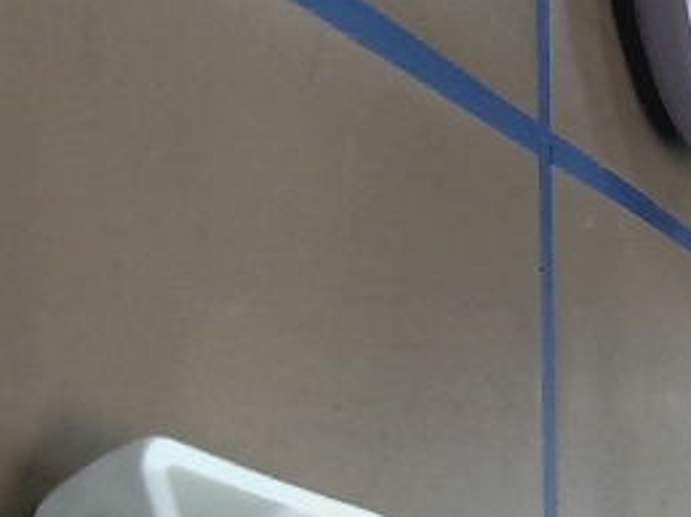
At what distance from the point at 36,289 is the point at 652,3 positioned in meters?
0.297

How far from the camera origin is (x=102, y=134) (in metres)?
0.189

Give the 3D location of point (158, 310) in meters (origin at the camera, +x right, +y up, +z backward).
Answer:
(-0.029, -0.008, -0.197)

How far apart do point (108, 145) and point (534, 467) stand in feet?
0.595

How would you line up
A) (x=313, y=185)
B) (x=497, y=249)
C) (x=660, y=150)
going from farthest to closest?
(x=660, y=150) → (x=497, y=249) → (x=313, y=185)

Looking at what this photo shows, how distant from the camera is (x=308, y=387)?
0.764 ft

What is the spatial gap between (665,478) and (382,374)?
0.745 feet

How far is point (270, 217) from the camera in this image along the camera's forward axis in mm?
227

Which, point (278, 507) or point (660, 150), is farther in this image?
point (660, 150)

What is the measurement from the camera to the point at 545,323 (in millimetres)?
346

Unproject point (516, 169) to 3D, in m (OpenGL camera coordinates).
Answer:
(0.046, 0.024, -0.335)

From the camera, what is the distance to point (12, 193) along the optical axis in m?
0.172

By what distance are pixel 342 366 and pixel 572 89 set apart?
170 millimetres

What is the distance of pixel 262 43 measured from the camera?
0.752ft

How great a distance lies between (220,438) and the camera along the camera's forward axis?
207mm

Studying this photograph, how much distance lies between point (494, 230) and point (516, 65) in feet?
0.167

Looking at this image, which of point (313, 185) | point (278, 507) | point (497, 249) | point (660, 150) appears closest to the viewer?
point (278, 507)

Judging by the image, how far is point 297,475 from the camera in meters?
0.226

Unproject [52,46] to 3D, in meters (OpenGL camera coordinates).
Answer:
(-0.040, 0.029, -0.182)

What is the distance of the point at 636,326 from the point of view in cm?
42.8

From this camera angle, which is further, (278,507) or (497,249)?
(497,249)

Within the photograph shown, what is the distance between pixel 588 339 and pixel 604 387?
0.068ft
